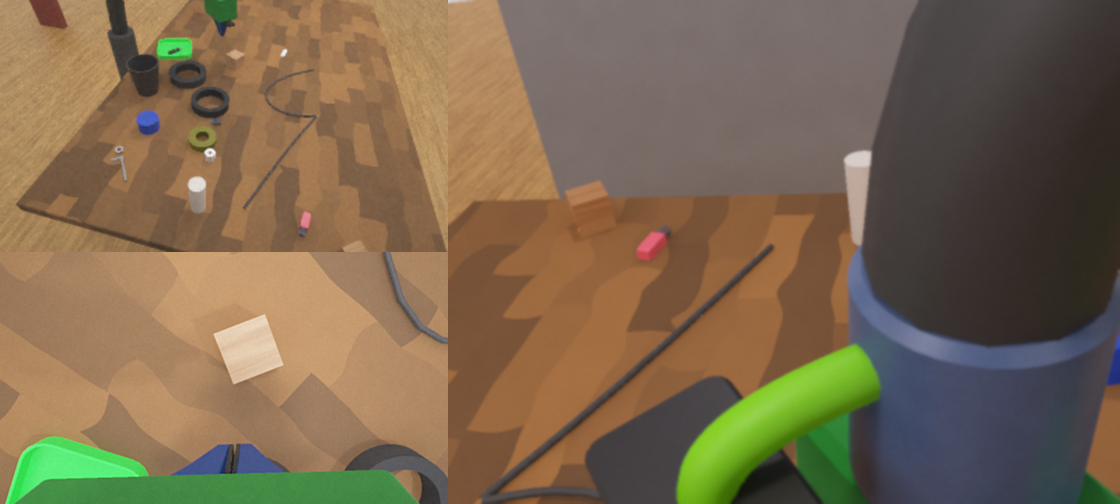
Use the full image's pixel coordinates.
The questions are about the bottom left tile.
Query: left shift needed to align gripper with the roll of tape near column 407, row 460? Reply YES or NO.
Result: NO.
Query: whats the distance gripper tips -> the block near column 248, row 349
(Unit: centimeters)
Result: 8.2cm.
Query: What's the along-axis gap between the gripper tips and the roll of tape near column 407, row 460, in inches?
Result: 3.6in.
